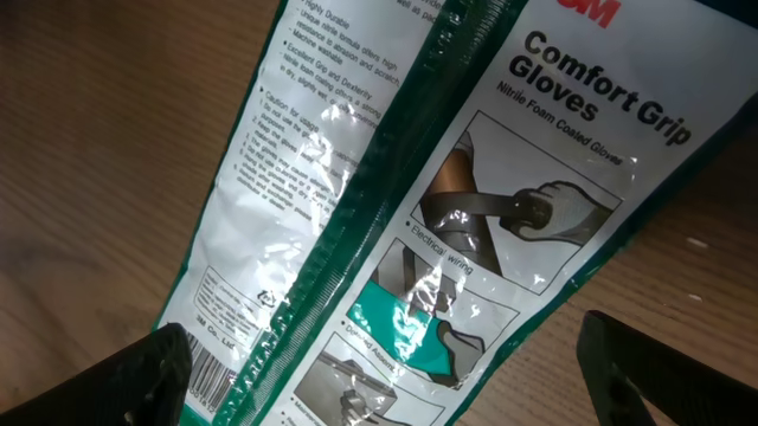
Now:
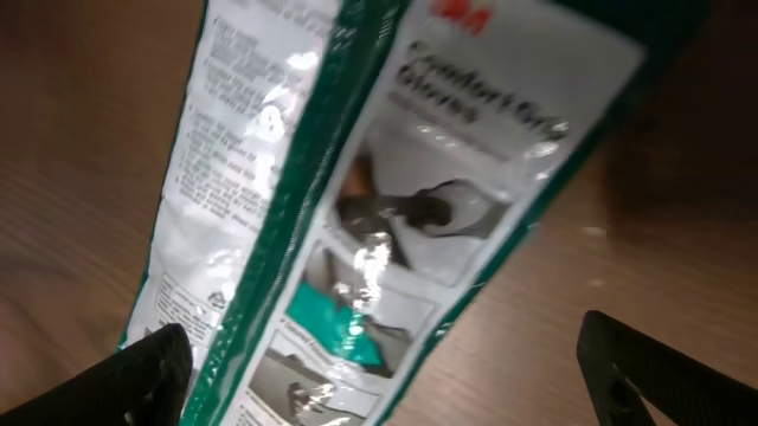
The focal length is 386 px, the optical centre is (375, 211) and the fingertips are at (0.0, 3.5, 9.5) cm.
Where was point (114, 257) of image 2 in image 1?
[149, 249]
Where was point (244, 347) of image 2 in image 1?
[293, 349]
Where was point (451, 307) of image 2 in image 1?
[534, 316]
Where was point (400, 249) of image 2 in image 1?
[490, 251]
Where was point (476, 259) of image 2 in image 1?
[569, 267]
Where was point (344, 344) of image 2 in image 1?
[412, 351]
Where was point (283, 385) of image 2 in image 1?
[336, 392]
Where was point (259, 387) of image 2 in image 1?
[307, 393]
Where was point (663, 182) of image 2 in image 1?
out of view
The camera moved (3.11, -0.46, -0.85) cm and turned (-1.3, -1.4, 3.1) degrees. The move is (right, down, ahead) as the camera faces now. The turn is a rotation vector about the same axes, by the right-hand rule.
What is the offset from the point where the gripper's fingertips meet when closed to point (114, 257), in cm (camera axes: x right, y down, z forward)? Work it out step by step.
Match in image 1: (149, 249)
Lens distortion: small
With the camera's turn undone = (149, 249) rotated by (1.3, 1.4, -3.1) degrees = (164, 251)
Parallax in x = 164 − 114 = 50 px
Pixels from centre = 164 − 375 = -211 px
Depth = (focal length × move right − pixels from centre × move ahead) ÷ parallax = (386 × 3.11 − (-211) × (-0.85)) ÷ 50 = (1200.46 − 179.35) ÷ 50 = 1021.11 ÷ 50 = 20.4 cm
Right of the camera ≈ -14.0 cm
Down from the camera ≈ 2.5 cm
From the fingertips = (right, down, depth) − fingertips = (-14.0, 2.5, 20.4) − (0.0, 3.5, 9.5) = (-14.0, -1.0, 10.9) cm
If I closed now, would that point be between the fingertips? no
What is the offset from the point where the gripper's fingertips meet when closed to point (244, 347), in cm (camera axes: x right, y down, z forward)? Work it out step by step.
Match in image 1: (293, 349)
Lens distortion: small
With the camera's turn undone = (293, 349) rotated by (1.3, 1.4, -3.1) degrees = (311, 343)
Parallax in x = 311 − 244 = 67 px
Pixels from centre = 311 − 375 = -64 px
Depth = (focal length × move right − pixels from centre × move ahead) ÷ parallax = (386 × 3.11 − (-64) × (-0.85)) ÷ 67 = (1200.46 − 54.4) ÷ 67 = 1146.06 ÷ 67 = 17.1 cm
Right of the camera = (x − centre x) × depth ÷ focal length = (244 − 375) × 17.1 ÷ 386 = -5.8 cm
Down from the camera = (y − centre y) × depth ÷ focal length = (347 − 211) × 17.1 ÷ 386 = 6.0 cm
From the fingertips = (right, down, depth) − fingertips = (-5.8, 6.0, 17.1) − (0.0, 3.5, 9.5) = (-5.8, 2.5, 7.6) cm
If I closed now, would that point be between the fingertips? no
